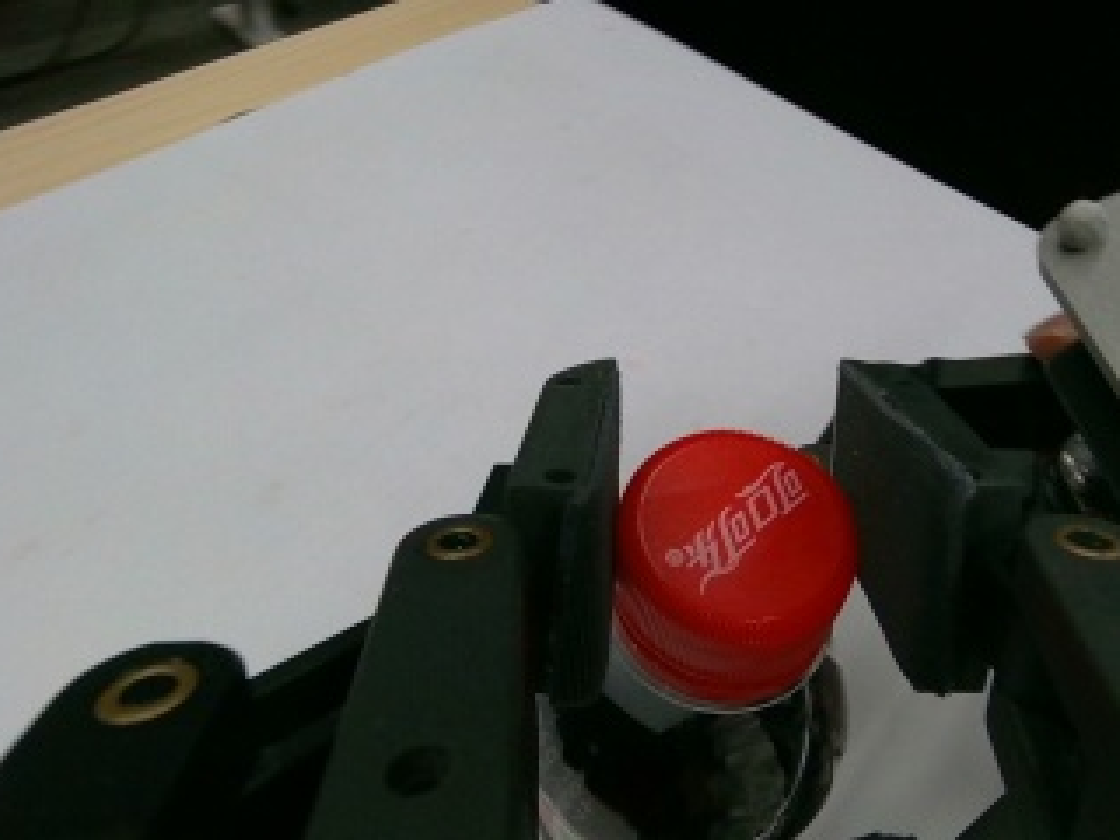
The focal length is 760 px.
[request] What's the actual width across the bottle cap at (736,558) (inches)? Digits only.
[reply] 1.1
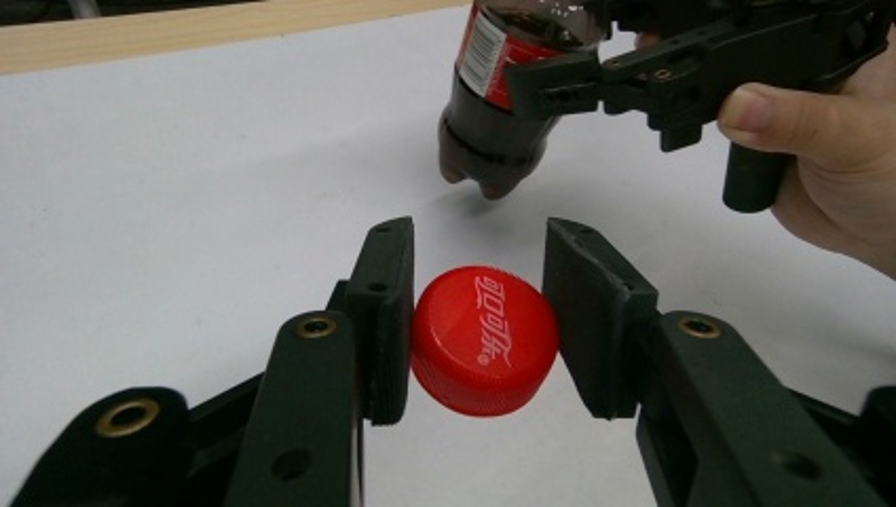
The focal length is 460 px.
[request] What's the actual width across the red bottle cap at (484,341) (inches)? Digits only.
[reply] 1.1
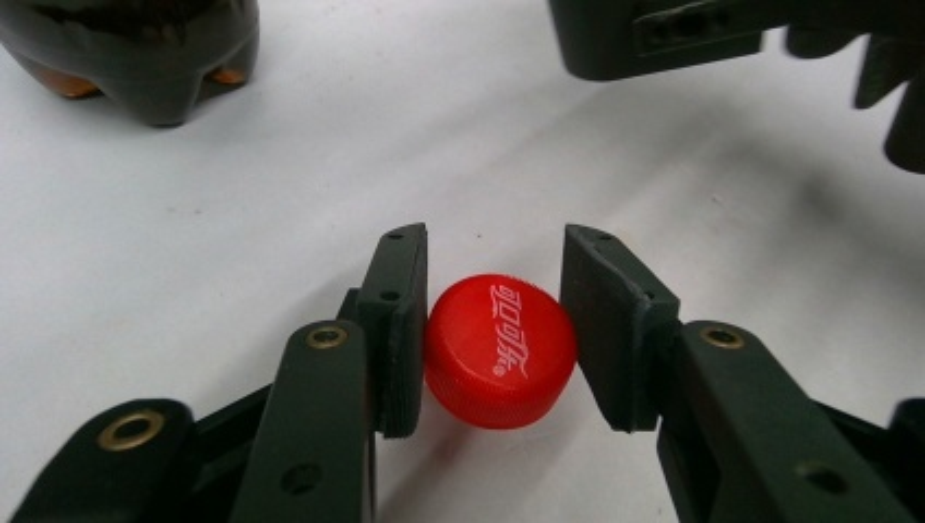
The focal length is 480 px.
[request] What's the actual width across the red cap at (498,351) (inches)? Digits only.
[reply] 1.1
